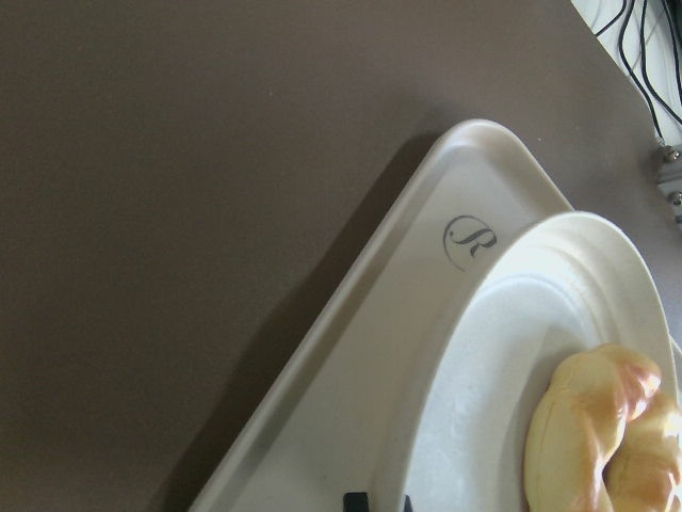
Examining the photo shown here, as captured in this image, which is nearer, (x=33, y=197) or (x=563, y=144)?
(x=33, y=197)

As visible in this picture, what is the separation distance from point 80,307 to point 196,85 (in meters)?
0.080

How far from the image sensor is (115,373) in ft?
0.464

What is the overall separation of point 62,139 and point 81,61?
2.5cm

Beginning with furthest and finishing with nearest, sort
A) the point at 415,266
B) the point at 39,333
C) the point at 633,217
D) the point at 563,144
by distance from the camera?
the point at 633,217 → the point at 563,144 → the point at 415,266 → the point at 39,333

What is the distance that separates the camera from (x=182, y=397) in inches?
5.93

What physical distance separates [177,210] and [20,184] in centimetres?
4.2

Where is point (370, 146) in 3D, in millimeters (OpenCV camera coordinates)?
(12, -47, 207)

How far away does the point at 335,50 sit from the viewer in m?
0.202

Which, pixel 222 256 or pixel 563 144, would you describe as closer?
pixel 222 256

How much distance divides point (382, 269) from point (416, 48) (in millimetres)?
107

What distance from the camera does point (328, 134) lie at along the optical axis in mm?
196

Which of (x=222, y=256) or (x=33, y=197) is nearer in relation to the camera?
(x=33, y=197)

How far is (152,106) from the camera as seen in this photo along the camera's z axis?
0.512ft

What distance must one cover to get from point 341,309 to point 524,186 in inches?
5.40

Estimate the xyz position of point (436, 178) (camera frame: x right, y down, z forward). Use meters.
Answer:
(0.044, -0.037, 0.230)

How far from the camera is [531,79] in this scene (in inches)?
11.35

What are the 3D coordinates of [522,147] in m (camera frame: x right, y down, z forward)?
(0.095, -0.058, 0.259)

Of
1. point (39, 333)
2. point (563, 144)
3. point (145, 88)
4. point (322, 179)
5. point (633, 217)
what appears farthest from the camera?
point (633, 217)

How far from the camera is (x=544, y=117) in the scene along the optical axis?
29.0 centimetres

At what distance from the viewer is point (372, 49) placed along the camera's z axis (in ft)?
0.702

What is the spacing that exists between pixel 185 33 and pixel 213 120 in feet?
0.098

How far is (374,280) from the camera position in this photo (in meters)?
0.201
